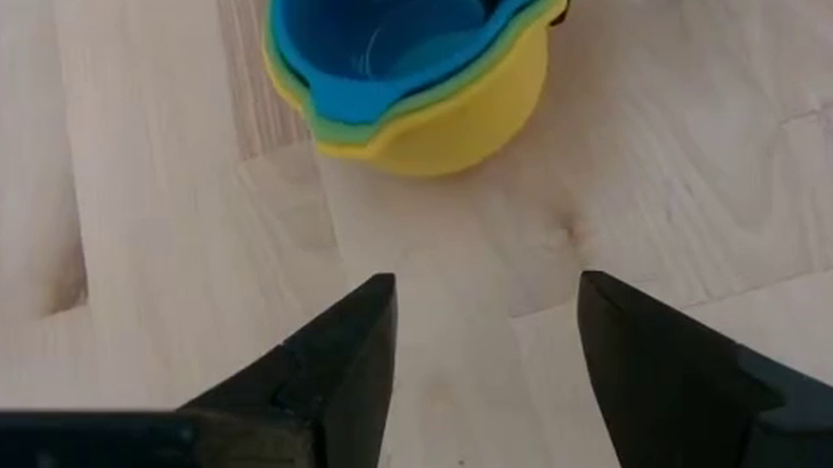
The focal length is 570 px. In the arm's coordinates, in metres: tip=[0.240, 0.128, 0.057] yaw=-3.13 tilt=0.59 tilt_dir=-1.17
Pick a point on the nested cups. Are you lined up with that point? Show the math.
Nested cups: at (407, 44)
Going straight down, the gripper lands at: (519, 297)
Gap right in the image: about -0.031 m
Gap up in the image: about 0.076 m
Image right, in the arm's axes = (cos(yaw), sin(yaw)) = (cos(-3.13), sin(-3.13)) = (-1.000, -0.012)
Image up, in the arm's axes = (-sin(yaw), cos(yaw)) = (0.012, -1.000)
Move = gap right * image right + gap up * image up = -0.031 * (-1.000, -0.012) + 0.076 * (0.012, -1.000) = (0.032, -0.076) m
Target = tip + move = (0.240, 0.128) + (0.032, -0.076) = (0.272, 0.052) m
Distance to move = sqrt(0.032^2 + (-0.076)^2) = 0.082 m
Lined up (within 0.02 m)? 0.082 >= 0.02, so no
